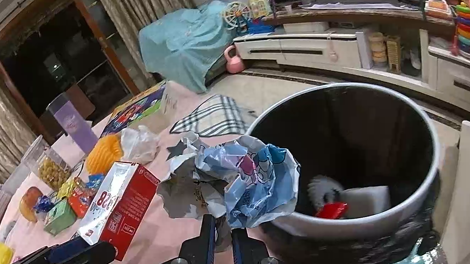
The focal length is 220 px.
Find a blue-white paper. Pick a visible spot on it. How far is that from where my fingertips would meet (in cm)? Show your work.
Where the fingertips would meet: at (222, 225), depth ≈ 12.9 cm
Blue-white paper: at (244, 179), depth ≈ 9.7 cm
Forward = object depth − fingertip depth = 9.7 − 12.9 = -3.2 cm
Right of the fingertips ≈ 1.0 cm
Down from the fingertips ≈ -3.0 cm
Distance = √(forward² + right² + down²) = √((-3.2)² + 1.0² + (-3.0)²) = 4.5 cm
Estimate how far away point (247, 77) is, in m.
1.720
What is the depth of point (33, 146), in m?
0.435
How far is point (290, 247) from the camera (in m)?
0.149
